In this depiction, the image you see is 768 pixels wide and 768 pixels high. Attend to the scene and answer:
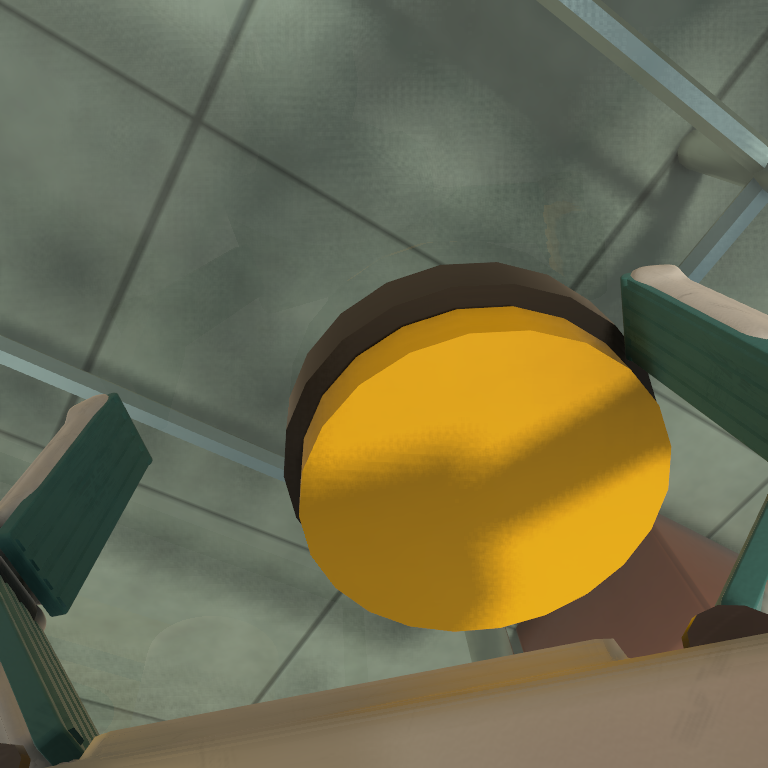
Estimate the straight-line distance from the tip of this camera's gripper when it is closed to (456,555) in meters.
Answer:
0.057

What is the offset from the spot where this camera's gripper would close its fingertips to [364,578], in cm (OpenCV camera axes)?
(-0.4, 6.0, 0.2)

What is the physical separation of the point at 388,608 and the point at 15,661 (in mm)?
108

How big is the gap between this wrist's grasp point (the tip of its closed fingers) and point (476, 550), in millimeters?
58

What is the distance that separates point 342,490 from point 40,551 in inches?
2.69

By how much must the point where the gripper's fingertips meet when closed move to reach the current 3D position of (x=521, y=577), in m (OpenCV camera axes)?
(0.041, 0.061, 0.007)

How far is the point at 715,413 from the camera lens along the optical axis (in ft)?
0.434

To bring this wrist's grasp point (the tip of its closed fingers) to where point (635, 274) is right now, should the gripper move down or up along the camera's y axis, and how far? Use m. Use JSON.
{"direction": "up", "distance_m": 0.022}

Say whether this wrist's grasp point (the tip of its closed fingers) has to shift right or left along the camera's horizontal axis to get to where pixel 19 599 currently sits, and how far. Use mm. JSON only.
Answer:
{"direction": "left", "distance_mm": 73}

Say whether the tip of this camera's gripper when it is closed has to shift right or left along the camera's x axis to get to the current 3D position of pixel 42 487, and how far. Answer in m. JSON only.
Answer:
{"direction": "left", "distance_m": 0.073}

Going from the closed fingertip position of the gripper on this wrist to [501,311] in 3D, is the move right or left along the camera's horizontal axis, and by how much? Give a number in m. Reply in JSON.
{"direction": "right", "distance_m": 0.030}

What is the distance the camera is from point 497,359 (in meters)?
0.145

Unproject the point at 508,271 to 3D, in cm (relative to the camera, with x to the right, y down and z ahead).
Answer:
(3.3, -3.0, 16.5)

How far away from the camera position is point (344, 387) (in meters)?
0.152

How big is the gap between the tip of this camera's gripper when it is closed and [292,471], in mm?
39

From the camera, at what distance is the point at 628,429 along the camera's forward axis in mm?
157

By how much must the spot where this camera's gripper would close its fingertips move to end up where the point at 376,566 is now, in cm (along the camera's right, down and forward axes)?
(-0.1, 5.6, 0.0)

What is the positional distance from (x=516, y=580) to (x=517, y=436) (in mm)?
51
